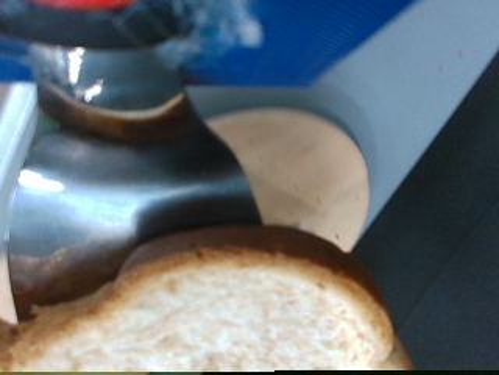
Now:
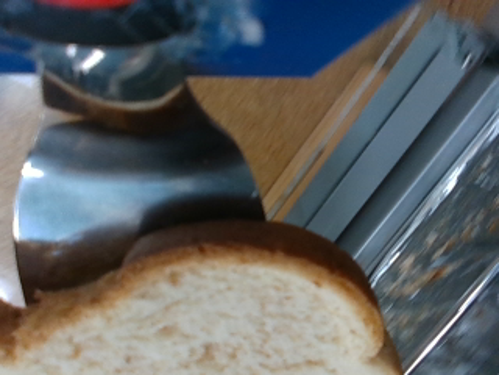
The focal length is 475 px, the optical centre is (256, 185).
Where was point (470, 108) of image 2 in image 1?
out of view
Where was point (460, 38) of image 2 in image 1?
out of view
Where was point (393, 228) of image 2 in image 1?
out of view
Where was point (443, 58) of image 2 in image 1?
out of view
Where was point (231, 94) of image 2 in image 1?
out of view
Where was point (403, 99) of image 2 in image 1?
out of view
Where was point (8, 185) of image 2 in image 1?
out of view
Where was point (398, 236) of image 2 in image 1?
out of view
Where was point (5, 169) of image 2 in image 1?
out of view
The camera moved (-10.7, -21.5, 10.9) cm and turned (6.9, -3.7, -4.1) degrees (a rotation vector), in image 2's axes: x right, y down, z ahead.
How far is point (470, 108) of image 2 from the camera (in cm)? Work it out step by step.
In image 1: out of view, so can't triangulate
Estimated depth: about 16.9 cm
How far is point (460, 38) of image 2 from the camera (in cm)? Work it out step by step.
In image 1: out of view, so can't triangulate
Estimated depth: about 16.9 cm
